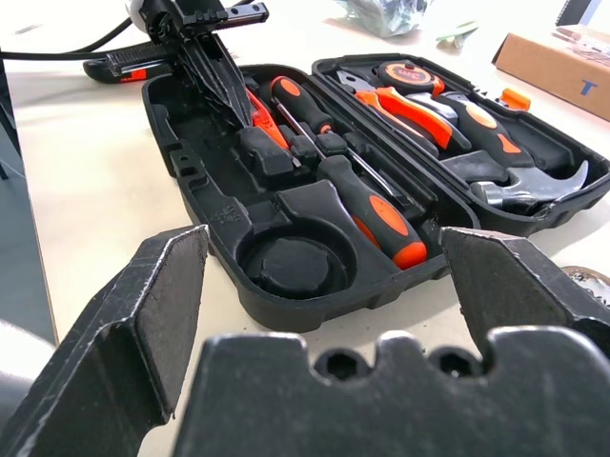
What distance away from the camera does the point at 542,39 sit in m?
0.447

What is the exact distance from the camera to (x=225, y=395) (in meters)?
0.046

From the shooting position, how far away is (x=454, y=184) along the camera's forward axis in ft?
0.758

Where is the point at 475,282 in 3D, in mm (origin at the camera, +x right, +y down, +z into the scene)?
(39, 13, 84)

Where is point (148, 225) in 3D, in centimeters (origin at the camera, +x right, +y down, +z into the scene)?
(-9.2, -0.1, 22.6)

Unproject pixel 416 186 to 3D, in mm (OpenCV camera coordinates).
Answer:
(73, -26, 236)

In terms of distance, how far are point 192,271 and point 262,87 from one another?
27.2cm

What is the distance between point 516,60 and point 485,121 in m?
0.241

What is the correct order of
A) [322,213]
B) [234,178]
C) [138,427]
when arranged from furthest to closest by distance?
1. [234,178]
2. [322,213]
3. [138,427]

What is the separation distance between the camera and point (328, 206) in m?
0.209

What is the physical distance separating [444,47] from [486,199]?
40.9 cm

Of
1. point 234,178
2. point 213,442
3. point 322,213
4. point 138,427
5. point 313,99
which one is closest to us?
point 213,442

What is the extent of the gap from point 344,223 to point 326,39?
401 mm

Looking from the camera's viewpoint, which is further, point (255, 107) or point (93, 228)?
point (255, 107)

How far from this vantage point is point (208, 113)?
0.294 m

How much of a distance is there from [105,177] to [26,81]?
0.601 feet

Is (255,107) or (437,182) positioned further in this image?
(255,107)

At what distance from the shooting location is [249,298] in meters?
0.163

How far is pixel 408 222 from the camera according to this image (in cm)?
22.5

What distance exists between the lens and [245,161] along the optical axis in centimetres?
25.2

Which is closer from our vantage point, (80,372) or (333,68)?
(80,372)

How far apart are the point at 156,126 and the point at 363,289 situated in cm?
17.1

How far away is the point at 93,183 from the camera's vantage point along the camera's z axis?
0.821 ft
